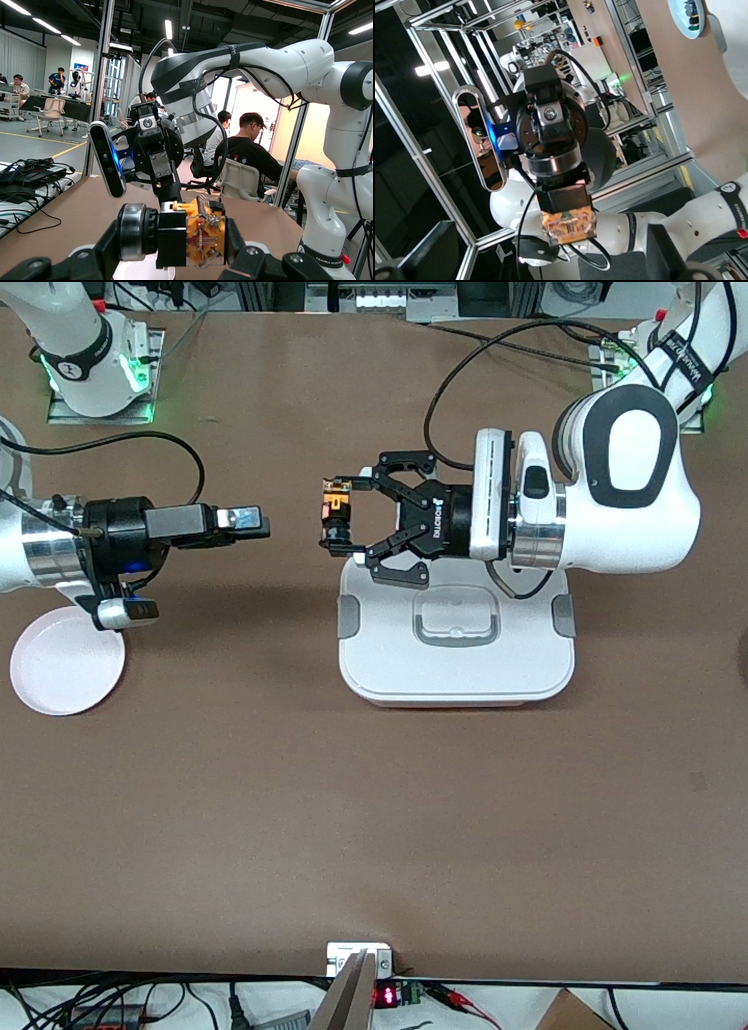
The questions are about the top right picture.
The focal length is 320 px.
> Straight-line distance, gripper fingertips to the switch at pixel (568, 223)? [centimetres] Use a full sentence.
The switch at pixel (568, 223) is located 4 cm from the end effector's fingertips.
